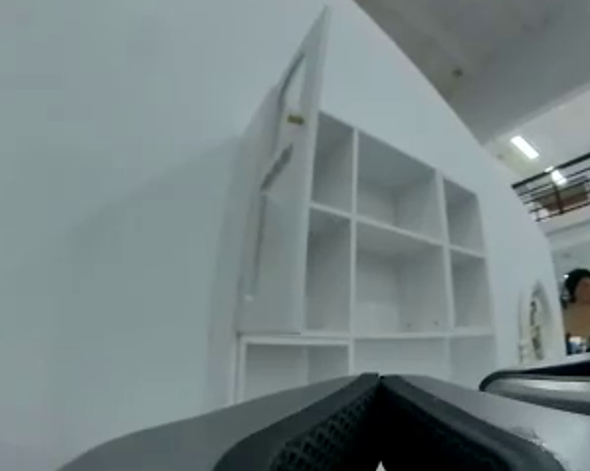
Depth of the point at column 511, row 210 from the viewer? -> About 1769 mm.
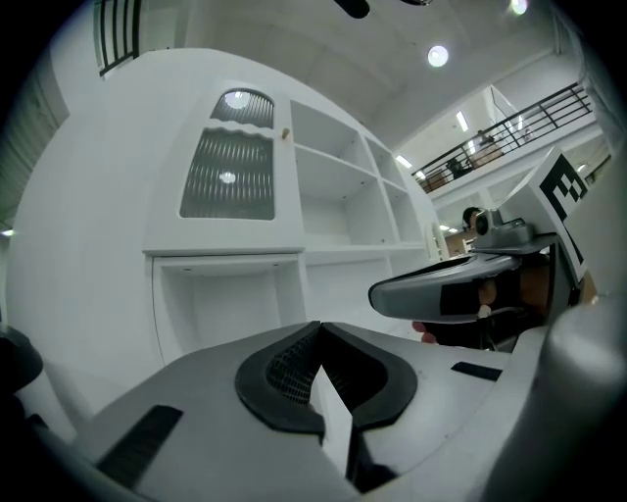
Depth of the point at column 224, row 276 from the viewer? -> About 397 mm.
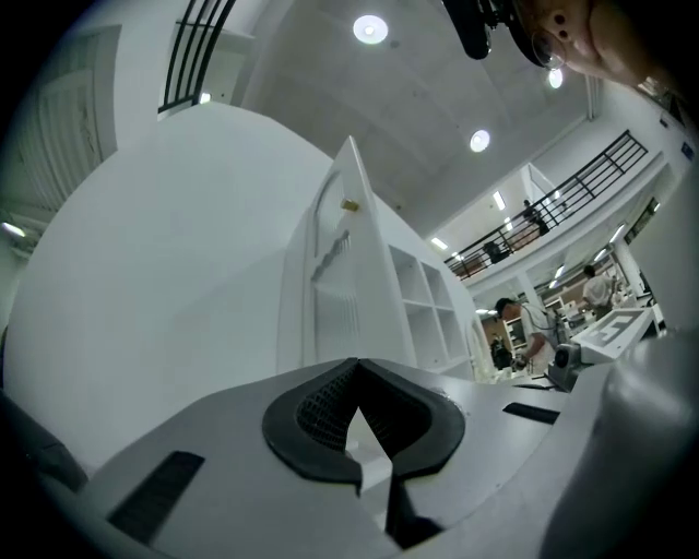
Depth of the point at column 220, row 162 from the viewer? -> About 698 mm.
